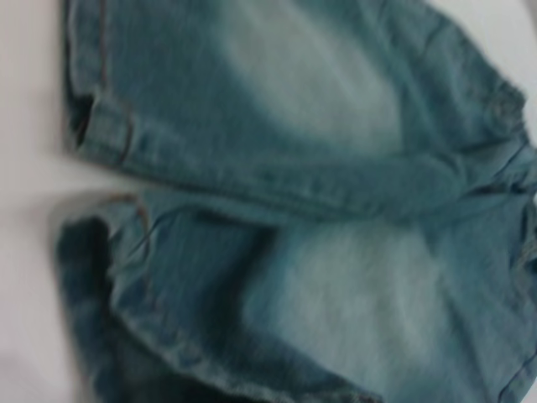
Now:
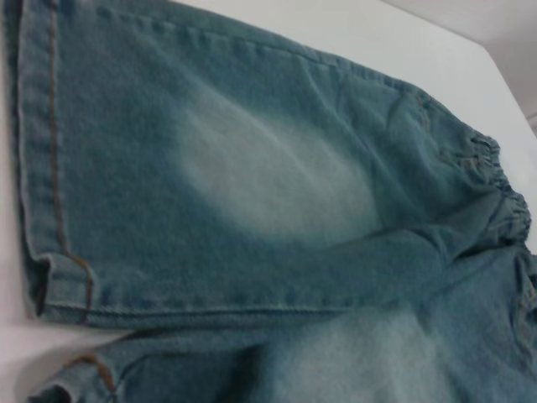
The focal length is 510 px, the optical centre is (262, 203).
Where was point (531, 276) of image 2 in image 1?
[534, 228]
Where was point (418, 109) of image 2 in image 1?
[455, 43]
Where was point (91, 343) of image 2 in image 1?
[122, 191]
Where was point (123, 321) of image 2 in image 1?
[157, 173]
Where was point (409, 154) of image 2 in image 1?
[442, 85]
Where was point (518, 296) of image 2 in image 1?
[520, 245]
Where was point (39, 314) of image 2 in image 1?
[78, 145]
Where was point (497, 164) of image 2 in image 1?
[519, 116]
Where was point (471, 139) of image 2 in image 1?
[499, 86]
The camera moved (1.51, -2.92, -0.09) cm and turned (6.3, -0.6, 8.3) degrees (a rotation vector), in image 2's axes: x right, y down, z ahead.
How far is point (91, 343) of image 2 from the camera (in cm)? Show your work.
In image 1: (122, 191)
Lens distortion: small
Corrected for the turn = (122, 191) rotated by (-6.3, 0.6, -8.3) degrees = (131, 267)
Shift in y = 267 - 343 = -76 px
Pixels from centre = 267 - 203 = 64 px
Depth = (focal length · move down - pixels from centre · move ahead) / shift = (510 · (-2.92) - 64 · (-0.09)) / (-76) = (-1489.2 - (-5.76)) / (-76) = -1483.44 / (-76) = 19.5 cm
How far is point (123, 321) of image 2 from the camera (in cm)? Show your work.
In image 1: (157, 173)
Lens distortion: small
Corrected for the turn = (157, 173) rotated by (-6.3, 0.6, -8.3) degrees = (163, 244)
Shift in y = 244 - 321 = -77 px
Pixels from centre = 244 - 203 = 41 px
Depth = (focal length · move down - pixels from centre · move ahead) / shift = (510 · (-2.92) - 41 · (-0.09)) / (-77) = (-1489.2 - (-3.69)) / (-77) = -1485.51 / (-77) = 19.3 cm
